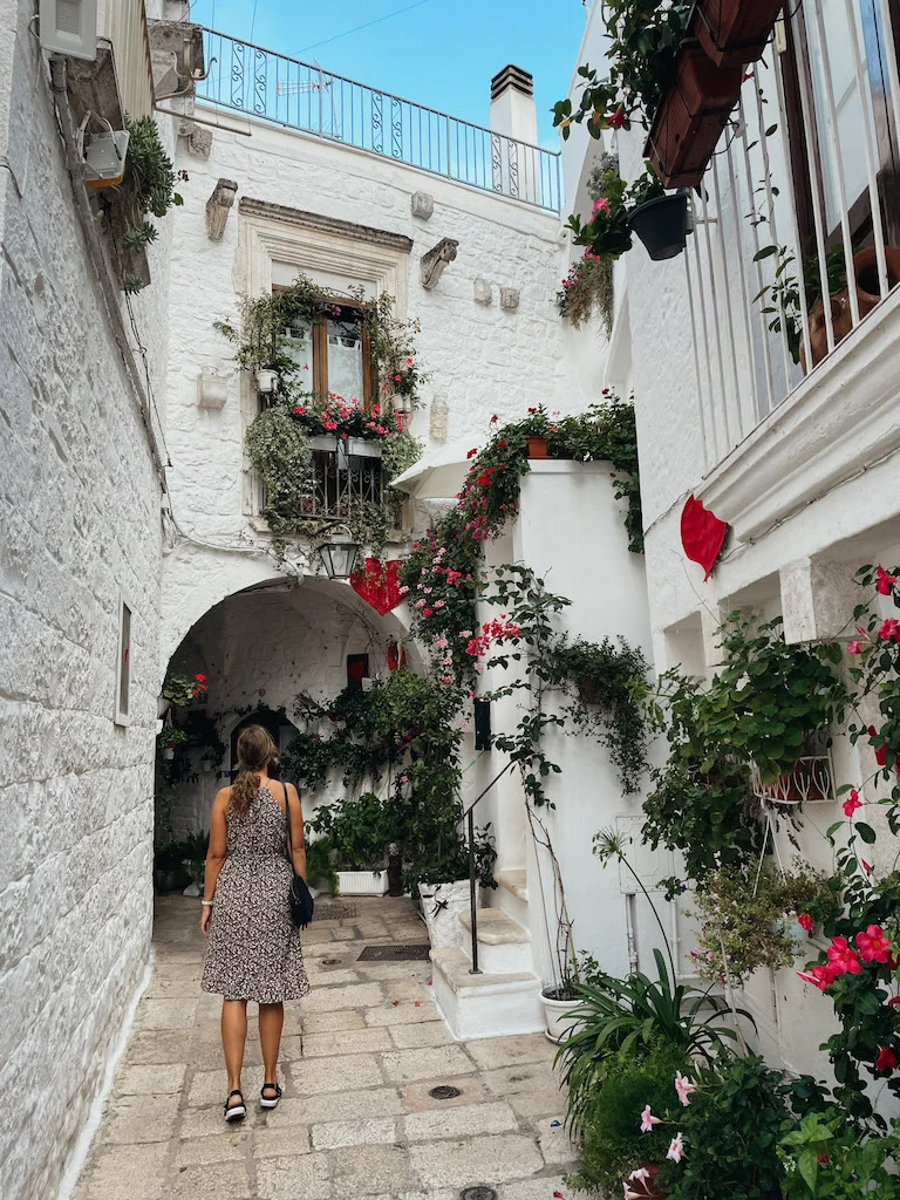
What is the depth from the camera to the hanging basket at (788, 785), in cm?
281.4
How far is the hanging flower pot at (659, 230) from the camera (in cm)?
288.1
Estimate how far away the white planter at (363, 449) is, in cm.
822.7
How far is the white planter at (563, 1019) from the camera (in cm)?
477.0
